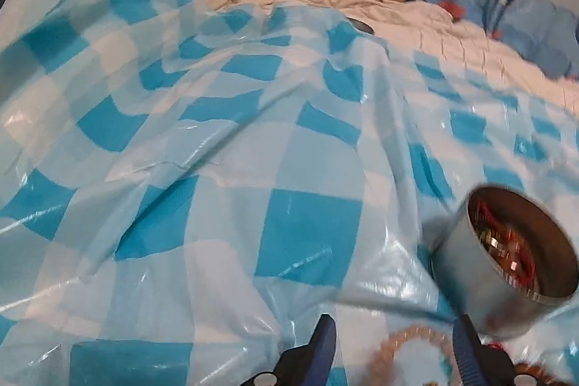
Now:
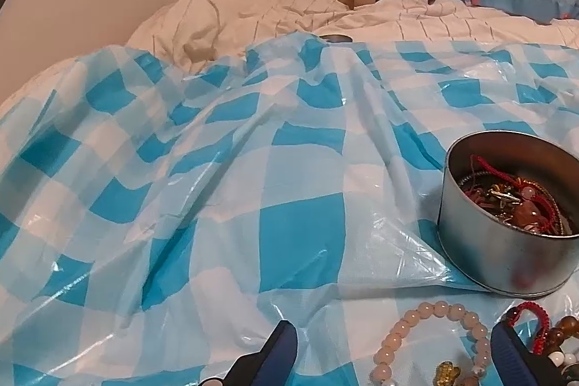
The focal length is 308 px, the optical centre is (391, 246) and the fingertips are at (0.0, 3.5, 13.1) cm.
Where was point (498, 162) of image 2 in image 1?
[497, 212]
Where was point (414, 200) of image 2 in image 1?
[417, 225]
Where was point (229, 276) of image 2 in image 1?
[232, 253]
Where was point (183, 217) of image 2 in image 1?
[186, 171]
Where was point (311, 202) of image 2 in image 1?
[327, 199]
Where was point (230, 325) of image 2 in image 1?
[229, 308]
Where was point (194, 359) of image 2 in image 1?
[175, 333]
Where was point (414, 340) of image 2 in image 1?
[402, 357]
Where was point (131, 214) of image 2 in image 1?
[120, 143]
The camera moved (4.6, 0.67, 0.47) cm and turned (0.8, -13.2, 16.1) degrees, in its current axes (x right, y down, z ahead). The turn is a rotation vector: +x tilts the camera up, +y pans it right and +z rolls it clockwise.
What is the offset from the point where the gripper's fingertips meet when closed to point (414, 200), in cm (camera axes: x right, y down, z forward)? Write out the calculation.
In image 1: (417, 225)
Lens distortion: small
Corrected for the turn = (417, 225) rotated by (-0.8, 13.2, -16.1) degrees = (483, 212)
Shift in x = 483 - 414 = 69 px
Pixels from centre = 483 - 391 = 92 px
Depth = (focal length × move right - pixels from centre × move ahead) / shift = (308 × 4.6 - 92 × 0.47) / 69 = (1416.8 - 43.24) / 69 = 1373.56 / 69 = 19.9 cm
Right of the camera = (x - centre x) × depth / focal length = (414 - 391) × 19.9 / 308 = 1.5 cm
Down from the camera = (y - centre y) × depth / focal length = (200 - 246) × 19.9 / 308 = -3.0 cm
From the fingertips = (right, down, depth) - fingertips = (1.5, -3.0, 19.9) - (0.0, 3.5, 13.1) = (1.5, -6.5, 6.8) cm
If I closed now, would that point be between the fingertips? no
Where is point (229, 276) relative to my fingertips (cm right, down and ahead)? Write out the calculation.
In image 1: (232, 253)
Lens distortion: noticeable, but triangulation still works here
Corrected for the turn = (232, 253) rotated by (-0.8, 13.2, -16.1) degrees = (320, 287)
Shift in x = 320 - 229 = 91 px
Pixels from centre = 320 - 391 = -71 px
Depth = (focal length × move right - pixels from centre × move ahead) / shift = (308 × 4.6 - (-71) × 0.47) / 91 = (1416.8 - (-33.37)) / 91 = 1450.17 / 91 = 15.9 cm
Right of the camera ≈ -9.3 cm
Down from the camera ≈ 1.8 cm
From the fingertips = (right, down, depth) - fingertips = (-9.3, 1.8, 15.9) - (0.0, 3.5, 13.1) = (-9.3, -1.7, 2.8) cm
If I closed now, would that point be between the fingertips? no
